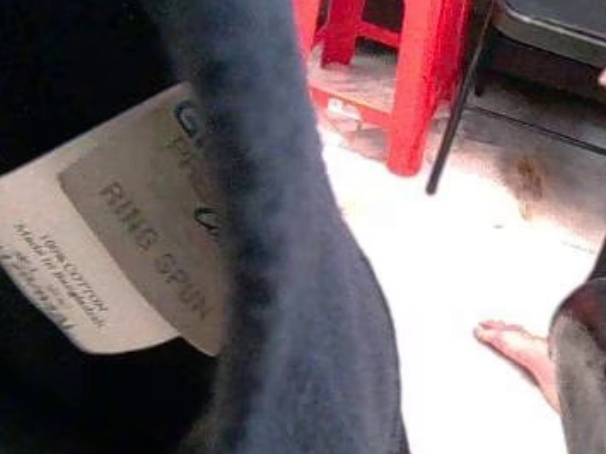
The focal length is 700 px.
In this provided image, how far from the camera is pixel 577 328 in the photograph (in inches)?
3.40

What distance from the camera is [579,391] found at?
3.29 inches

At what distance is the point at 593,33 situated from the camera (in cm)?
105.1

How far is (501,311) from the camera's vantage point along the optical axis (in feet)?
3.65
